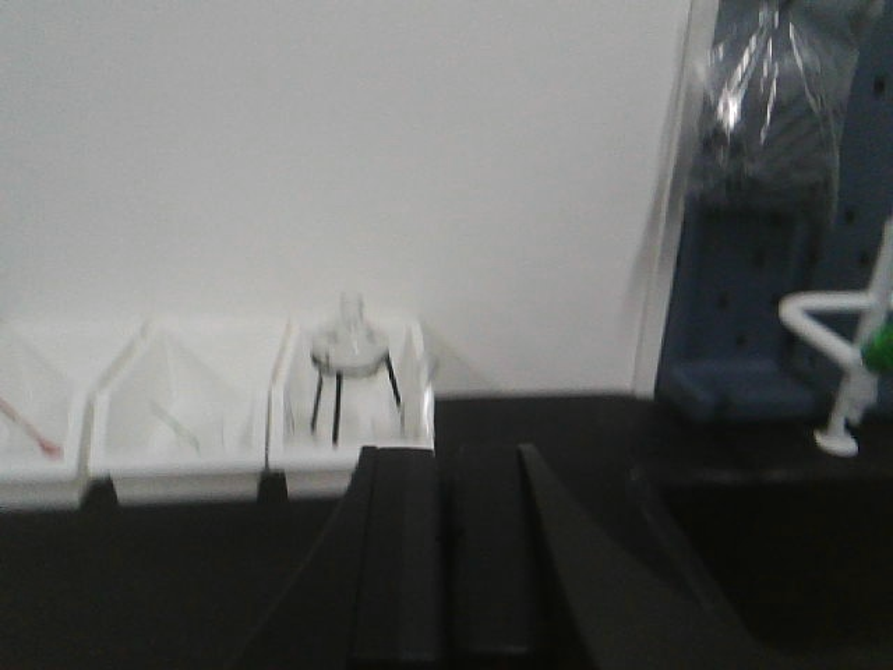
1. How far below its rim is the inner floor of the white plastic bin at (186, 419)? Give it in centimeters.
8.7 cm
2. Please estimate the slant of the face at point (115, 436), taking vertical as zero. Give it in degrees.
12°
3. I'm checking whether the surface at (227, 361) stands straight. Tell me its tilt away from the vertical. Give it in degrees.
9°
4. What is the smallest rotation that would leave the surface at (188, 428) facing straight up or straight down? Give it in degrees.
28°
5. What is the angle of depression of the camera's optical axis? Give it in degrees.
24°
